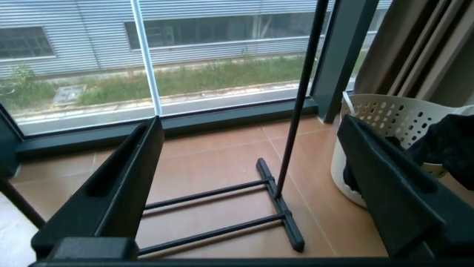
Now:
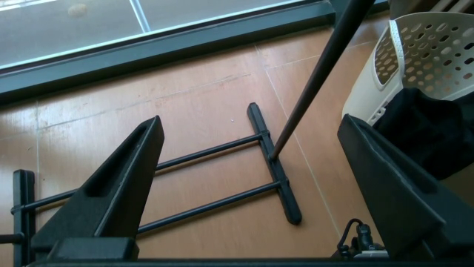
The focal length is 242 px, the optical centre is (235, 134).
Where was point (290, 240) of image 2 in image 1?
out of view
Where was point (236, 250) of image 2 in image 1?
out of view
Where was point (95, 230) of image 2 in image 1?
on the gripper
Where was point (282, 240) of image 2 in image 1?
out of view
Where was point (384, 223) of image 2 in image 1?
on the gripper
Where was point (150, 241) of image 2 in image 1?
out of view
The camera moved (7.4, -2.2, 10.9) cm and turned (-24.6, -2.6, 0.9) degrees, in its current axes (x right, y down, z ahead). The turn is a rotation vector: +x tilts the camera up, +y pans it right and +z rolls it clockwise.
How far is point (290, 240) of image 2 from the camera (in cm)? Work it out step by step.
In image 1: out of view, so can't triangulate
Depth ≈ 45.0 cm
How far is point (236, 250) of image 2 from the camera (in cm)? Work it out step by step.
In image 1: out of view, so can't triangulate
Depth ≈ 44.2 cm
